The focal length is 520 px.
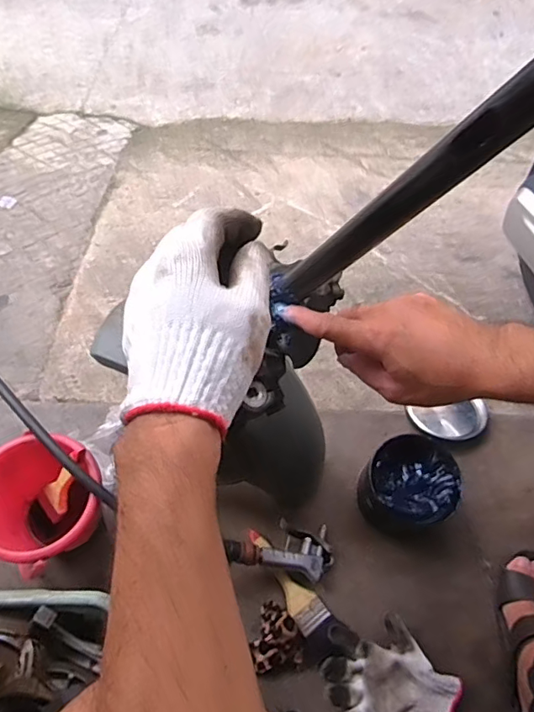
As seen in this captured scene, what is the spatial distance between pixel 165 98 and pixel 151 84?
7.4cm

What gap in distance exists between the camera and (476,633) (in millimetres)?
682

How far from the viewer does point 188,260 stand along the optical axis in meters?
0.27

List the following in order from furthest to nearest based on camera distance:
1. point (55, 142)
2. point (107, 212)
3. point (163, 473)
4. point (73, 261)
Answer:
point (55, 142) > point (107, 212) > point (73, 261) > point (163, 473)

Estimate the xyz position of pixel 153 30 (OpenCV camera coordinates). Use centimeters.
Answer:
(-36.1, -103.7, 169.0)

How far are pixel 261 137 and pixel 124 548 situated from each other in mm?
1358

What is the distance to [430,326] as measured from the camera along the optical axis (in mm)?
377

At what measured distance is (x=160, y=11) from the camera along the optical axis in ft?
5.75

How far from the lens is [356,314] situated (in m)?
0.41

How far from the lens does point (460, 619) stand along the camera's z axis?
2.261 feet

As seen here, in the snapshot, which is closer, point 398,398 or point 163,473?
point 163,473

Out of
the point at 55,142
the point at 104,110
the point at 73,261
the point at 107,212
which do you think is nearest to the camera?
the point at 73,261

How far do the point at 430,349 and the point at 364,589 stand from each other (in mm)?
468

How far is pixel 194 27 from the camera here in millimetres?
1720

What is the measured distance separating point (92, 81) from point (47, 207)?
670 millimetres

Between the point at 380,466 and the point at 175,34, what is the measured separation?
5.249ft

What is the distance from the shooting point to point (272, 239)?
106.8 cm

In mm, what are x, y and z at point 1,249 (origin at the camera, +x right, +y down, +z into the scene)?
(-500, -200, 989)

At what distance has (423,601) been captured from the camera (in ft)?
2.30

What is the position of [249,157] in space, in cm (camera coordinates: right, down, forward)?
(-4.3, -49.3, 130.3)

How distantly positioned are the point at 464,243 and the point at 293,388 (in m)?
0.66

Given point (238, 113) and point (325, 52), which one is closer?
point (238, 113)

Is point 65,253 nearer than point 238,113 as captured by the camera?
Yes
